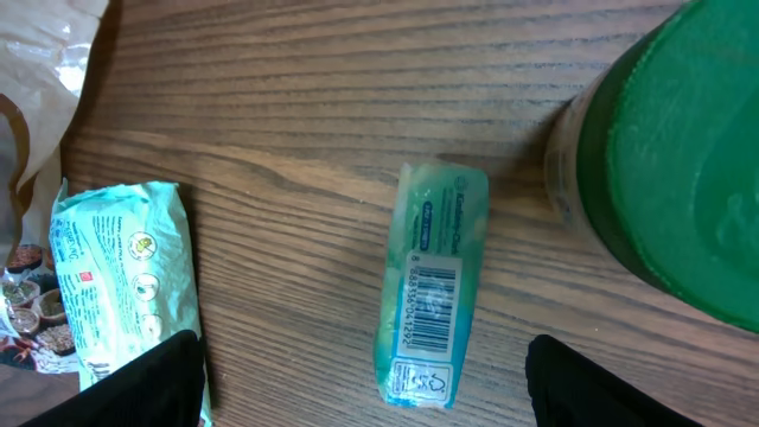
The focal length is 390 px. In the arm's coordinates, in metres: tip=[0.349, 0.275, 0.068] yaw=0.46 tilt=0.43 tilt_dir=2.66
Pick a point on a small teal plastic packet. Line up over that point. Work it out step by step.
Small teal plastic packet: pixel (433, 286)
Spot straight below the gripper: (394, 321)
Error right in the image ≈ 0.012 m
Error up in the image ≈ 0.012 m
Image right, in the arm's axes = (cos(yaw), sin(yaw)) = (cos(0.46), sin(0.46)) = (0.896, 0.444)
Image up, in the arm's axes = (-sin(yaw), cos(yaw)) = (-0.444, 0.896)
Move = error right × image right + error up × image up = 0.012 × (0.896, 0.444) + 0.012 × (-0.444, 0.896) = (0.005, 0.016) m
Target = tip + move = (0.349, 0.275) + (0.005, 0.016) = (0.354, 0.291) m
Distance to move = √(0.005² + 0.016²) = 0.017 m
Already lined up (within 0.02 m)? 0.017 < 0.02, so yes
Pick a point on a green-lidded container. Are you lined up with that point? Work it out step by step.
Green-lidded container: pixel (688, 154)
Spot straight below the gripper: (394, 321)
Error right in the image ≈ 0.059 m
Error up in the image ≈ 0.048 m
Image right, in the arm's axes = (cos(yaw), sin(yaw)) = (cos(0.46), sin(0.46)) = (0.896, 0.444)
Image up, in the arm's axes = (-sin(yaw), cos(yaw)) = (-0.444, 0.896)
Move = error right × image right + error up × image up = 0.059 × (0.896, 0.444) + 0.048 × (-0.444, 0.896) = (0.032, 0.069) m
Target = tip + move = (0.349, 0.275) + (0.032, 0.069) = (0.381, 0.344) m
Distance to move = √(0.032² + 0.069²) = 0.076 m
Lined up (within 0.02 m)? 0.076 ≥ 0.02, so no
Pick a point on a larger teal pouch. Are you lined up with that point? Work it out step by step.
Larger teal pouch: pixel (119, 286)
Spot straight below the gripper: (394, 321)
Error right in the image ≈ -0.139 m
Error up in the image ≈ -0.008 m, ignoring height (the point only appears above the landing spot because of the viewpoint)
Image right, in the arm's axes = (cos(yaw), sin(yaw)) = (cos(0.46), sin(0.46)) = (0.896, 0.444)
Image up, in the arm's axes = (-sin(yaw), cos(yaw)) = (-0.444, 0.896)
Move = error right × image right + error up × image up = -0.139 × (0.896, 0.444) + (-0.008) × (-0.444, 0.896) = (-0.121, -0.069) m
Target = tip + move = (0.349, 0.275) + (-0.121, -0.069) = (0.228, 0.206) m
Distance to move = √((-0.121)² + (-0.069)²) = 0.139 m
Lined up (within 0.02 m)? 0.139 ≥ 0.02, so no
